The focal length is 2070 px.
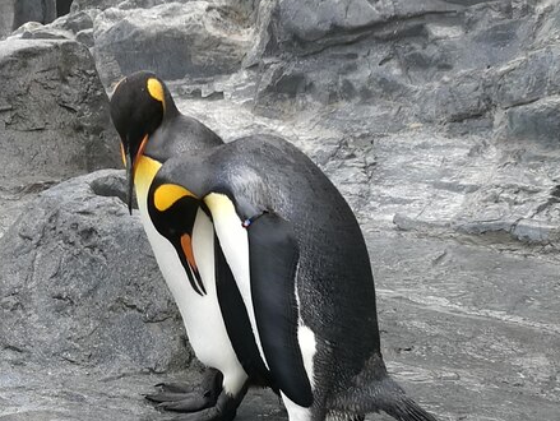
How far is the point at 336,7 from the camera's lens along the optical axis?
12.9 meters

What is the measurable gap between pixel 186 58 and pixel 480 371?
826cm

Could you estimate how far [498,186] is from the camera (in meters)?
10.9

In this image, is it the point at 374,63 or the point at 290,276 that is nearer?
the point at 290,276

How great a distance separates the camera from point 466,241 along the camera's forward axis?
10.5 m

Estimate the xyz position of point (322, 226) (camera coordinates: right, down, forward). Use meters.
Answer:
(0.09, 0.04, 4.62)

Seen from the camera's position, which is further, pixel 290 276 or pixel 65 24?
pixel 65 24

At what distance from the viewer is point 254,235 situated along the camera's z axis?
4457 mm

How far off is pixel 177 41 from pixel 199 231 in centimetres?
977

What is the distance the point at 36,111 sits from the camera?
10186 millimetres

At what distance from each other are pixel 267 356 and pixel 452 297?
4.30 meters

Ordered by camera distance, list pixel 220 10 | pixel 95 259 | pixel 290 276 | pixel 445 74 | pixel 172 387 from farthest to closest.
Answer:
pixel 220 10 → pixel 445 74 → pixel 95 259 → pixel 172 387 → pixel 290 276

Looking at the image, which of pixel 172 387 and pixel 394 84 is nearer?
pixel 172 387

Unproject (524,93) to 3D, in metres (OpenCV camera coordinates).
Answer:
(1.35, -0.64, 11.47)

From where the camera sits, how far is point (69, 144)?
34.0ft

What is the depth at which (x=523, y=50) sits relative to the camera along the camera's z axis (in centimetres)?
1176

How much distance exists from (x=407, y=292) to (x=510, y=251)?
1.47m

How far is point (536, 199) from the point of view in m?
10.5

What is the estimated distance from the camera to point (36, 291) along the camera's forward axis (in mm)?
6980

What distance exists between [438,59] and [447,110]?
0.44 meters

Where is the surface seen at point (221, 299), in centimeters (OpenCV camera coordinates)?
(-14, 21, 497)

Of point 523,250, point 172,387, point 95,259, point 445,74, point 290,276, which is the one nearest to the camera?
point 290,276

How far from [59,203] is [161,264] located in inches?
73.0
